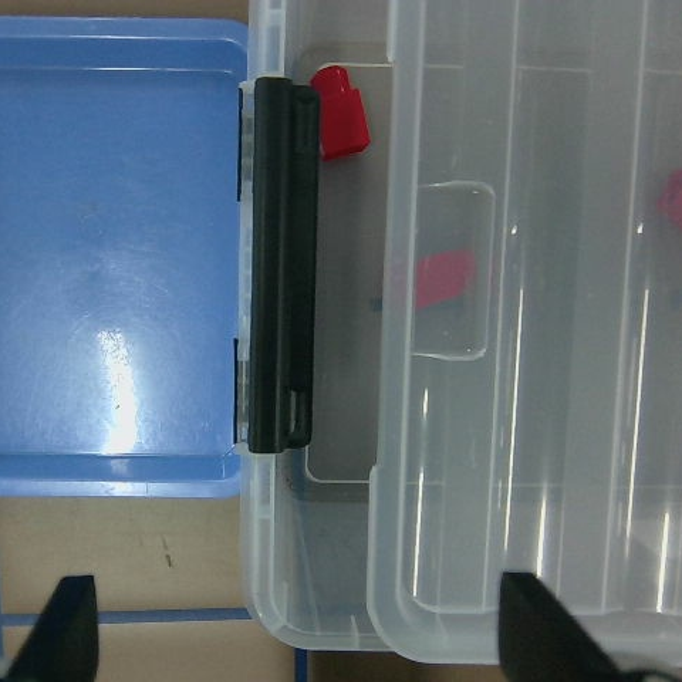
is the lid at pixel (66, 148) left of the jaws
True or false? True
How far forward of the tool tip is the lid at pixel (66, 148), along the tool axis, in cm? That'd be 33.6 cm.
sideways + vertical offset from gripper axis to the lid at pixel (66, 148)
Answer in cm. You'd move 14.7 cm to the left and 16.5 cm up.
